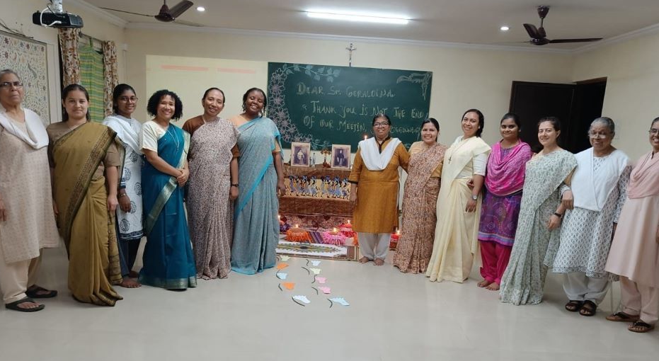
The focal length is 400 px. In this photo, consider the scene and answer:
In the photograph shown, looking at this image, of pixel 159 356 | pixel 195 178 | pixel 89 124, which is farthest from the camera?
pixel 195 178

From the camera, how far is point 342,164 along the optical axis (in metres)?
4.81

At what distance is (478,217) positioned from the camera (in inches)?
133

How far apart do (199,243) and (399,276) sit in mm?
1695

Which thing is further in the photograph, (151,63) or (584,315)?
(151,63)

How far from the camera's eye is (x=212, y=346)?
2197 mm

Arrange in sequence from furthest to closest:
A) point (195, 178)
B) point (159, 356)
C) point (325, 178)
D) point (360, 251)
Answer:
point (325, 178) → point (360, 251) → point (195, 178) → point (159, 356)

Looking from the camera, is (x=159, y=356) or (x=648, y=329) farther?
(x=648, y=329)

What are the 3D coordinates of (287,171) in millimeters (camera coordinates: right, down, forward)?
(-498, -106, 4721)

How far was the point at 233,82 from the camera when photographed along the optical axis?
5.49 meters

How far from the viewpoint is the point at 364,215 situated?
142 inches

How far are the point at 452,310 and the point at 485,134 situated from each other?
13.7ft

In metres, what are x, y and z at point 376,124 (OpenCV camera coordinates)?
(0.42, -0.50, 3.54)

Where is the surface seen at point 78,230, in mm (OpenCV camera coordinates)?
(-1585, 315, 2495)

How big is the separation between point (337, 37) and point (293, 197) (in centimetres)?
270

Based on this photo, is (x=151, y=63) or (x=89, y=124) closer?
(x=89, y=124)

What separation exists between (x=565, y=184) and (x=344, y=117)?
12.2 feet

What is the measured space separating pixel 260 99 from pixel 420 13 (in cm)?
246

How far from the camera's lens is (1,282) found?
2429 millimetres

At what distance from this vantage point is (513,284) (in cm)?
305

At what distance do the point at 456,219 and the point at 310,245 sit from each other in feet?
5.19

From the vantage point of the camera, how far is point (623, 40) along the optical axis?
205 inches

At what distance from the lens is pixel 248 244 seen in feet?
11.0
